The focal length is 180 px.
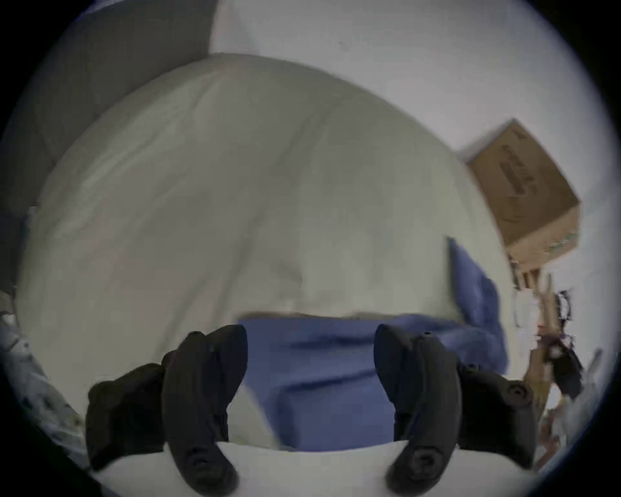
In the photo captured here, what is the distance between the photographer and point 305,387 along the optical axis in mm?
133

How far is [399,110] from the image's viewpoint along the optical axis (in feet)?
2.090

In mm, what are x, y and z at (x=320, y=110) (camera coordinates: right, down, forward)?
(21, -313, 338)

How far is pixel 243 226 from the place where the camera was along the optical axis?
0.178 metres

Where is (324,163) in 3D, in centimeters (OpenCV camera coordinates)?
(2.1, -12.9, 25.7)

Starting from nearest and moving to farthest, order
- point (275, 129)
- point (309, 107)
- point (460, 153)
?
1. point (275, 129)
2. point (309, 107)
3. point (460, 153)

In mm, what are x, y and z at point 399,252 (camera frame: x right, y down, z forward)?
(123, 4, 236)

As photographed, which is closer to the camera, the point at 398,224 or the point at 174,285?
the point at 174,285

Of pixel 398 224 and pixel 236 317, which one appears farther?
pixel 398 224

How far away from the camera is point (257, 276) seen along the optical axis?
0.164m

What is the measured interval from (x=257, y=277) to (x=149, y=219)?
135mm

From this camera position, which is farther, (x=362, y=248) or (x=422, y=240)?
(x=422, y=240)

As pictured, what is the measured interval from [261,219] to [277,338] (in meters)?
0.119

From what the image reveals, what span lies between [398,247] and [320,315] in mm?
148

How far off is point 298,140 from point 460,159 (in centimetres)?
106.4

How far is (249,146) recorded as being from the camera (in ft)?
0.740

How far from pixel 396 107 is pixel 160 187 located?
963mm

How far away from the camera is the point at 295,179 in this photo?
0.739 feet

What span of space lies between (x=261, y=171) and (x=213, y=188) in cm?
6.4

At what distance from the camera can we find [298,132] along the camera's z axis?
271 millimetres

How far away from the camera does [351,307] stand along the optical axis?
18.2 cm

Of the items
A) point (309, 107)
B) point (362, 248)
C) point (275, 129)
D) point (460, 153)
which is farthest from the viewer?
point (460, 153)

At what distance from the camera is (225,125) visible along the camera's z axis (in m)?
0.229
